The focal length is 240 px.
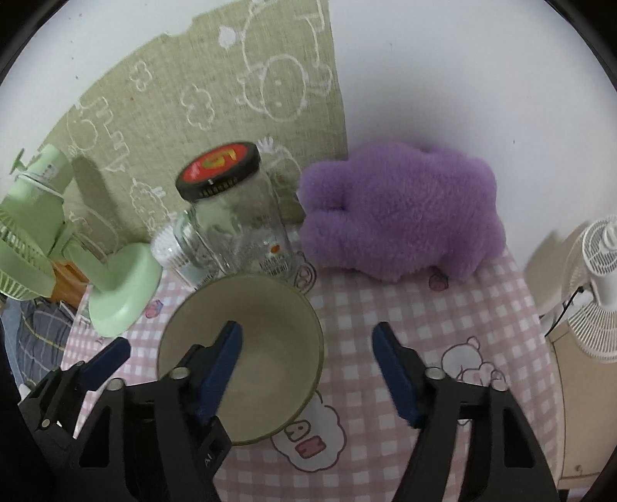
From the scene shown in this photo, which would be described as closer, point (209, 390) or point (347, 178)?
point (209, 390)

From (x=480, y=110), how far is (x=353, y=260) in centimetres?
22.9

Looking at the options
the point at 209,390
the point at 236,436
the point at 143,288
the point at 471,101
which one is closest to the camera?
the point at 209,390

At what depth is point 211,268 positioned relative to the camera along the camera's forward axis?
259 mm

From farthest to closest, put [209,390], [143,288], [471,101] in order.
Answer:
1. [143,288]
2. [471,101]
3. [209,390]

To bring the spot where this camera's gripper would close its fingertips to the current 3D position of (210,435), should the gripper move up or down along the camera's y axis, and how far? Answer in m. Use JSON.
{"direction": "down", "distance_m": 0.029}

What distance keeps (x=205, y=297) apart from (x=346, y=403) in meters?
0.143

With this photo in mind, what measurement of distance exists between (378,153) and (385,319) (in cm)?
15.4

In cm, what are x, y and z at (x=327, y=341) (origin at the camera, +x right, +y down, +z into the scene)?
(1.9, 6.9, 20.5)

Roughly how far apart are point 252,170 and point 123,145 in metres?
0.218

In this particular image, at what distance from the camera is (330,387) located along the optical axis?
180mm

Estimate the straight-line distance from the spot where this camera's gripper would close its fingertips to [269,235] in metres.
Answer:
0.098

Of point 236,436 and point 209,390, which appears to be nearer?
point 209,390

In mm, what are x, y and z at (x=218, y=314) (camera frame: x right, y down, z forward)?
(-71, 40, 180)

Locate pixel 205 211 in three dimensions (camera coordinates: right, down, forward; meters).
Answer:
(-0.079, -0.042, 0.171)

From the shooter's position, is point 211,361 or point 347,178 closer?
point 211,361

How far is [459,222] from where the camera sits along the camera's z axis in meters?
0.176

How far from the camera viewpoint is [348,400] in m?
0.170

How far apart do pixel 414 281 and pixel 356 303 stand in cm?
6.5

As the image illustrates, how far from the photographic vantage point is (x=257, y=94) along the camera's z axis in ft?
0.602

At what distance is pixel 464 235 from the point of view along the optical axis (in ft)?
0.591

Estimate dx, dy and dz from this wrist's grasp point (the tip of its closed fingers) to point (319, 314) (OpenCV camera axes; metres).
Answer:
(0.011, 0.010, 0.094)

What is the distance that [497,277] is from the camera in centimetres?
20.4

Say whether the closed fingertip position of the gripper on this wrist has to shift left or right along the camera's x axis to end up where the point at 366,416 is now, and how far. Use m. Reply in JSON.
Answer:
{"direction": "right", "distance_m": 0.047}

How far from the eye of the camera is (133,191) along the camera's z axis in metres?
0.265

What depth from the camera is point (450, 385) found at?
64 mm

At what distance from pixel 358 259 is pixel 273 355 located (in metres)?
0.113
